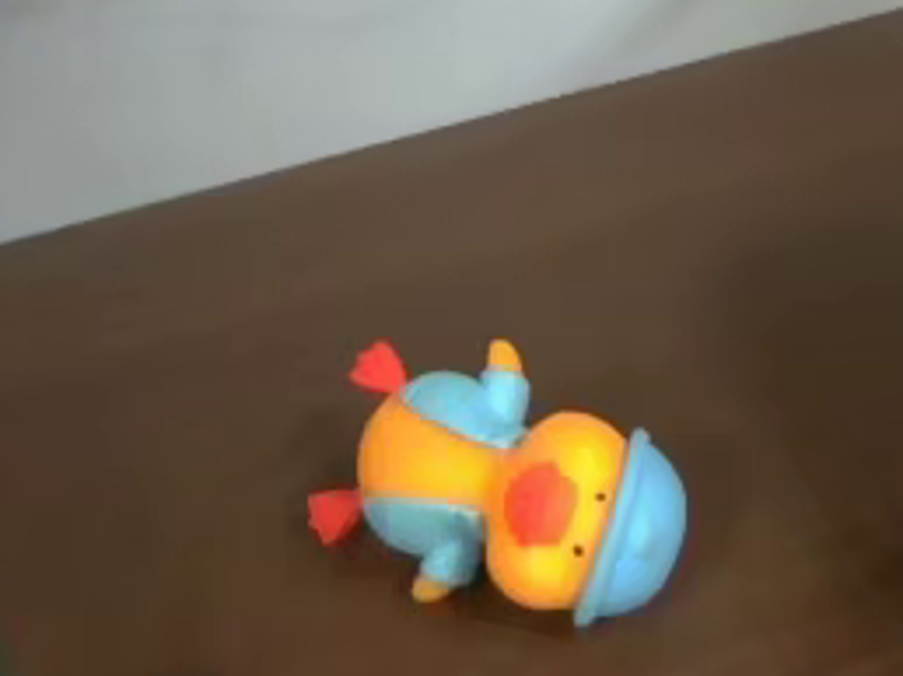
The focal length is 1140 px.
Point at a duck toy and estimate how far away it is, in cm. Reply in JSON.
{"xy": [540, 502], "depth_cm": 29.1}
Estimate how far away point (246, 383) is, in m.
0.448
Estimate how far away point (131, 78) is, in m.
0.582
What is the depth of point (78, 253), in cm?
58.0
